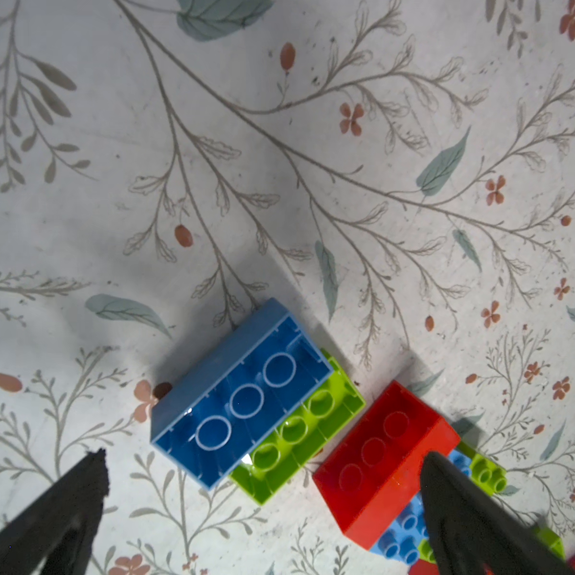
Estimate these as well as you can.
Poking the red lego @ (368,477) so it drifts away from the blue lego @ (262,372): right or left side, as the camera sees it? left
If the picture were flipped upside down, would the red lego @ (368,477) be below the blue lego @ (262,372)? no
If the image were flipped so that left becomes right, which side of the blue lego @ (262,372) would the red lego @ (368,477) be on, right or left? left
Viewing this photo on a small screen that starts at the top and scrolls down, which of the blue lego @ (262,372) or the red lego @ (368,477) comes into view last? the red lego
